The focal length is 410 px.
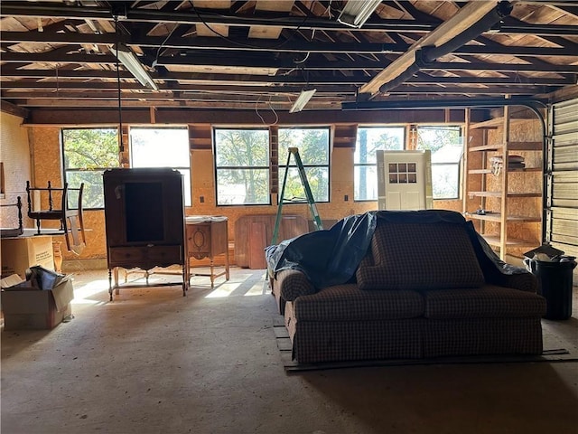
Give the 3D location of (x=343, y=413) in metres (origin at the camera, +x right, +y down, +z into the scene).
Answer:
(0.32, 1.16, 2.38)

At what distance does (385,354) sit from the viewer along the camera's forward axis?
10.0ft

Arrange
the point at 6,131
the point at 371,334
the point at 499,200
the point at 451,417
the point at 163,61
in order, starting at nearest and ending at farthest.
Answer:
the point at 451,417, the point at 371,334, the point at 163,61, the point at 6,131, the point at 499,200

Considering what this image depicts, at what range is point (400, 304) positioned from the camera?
3002 millimetres

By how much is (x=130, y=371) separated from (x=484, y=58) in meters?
4.97

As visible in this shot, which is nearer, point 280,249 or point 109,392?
point 109,392

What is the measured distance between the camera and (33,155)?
6.48 meters

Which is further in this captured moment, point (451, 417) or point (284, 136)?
point (284, 136)

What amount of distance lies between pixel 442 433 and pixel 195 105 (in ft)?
18.7

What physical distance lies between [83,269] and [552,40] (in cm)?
706

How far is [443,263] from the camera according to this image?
3180 mm

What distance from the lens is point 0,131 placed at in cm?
555

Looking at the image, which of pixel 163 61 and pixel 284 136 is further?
pixel 284 136

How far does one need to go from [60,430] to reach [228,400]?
934 millimetres

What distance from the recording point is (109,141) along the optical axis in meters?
6.70

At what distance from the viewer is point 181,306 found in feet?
14.8

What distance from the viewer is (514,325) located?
3.10m

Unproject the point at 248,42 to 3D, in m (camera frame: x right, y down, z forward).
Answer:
(-0.38, -1.66, 3.85)

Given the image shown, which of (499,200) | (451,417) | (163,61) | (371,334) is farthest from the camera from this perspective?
(499,200)

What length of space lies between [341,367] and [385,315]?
0.50 meters

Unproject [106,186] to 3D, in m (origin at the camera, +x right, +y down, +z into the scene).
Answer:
(-2.06, -0.34, 4.57)

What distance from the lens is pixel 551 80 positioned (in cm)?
523

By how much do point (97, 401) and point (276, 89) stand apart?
13.7 ft
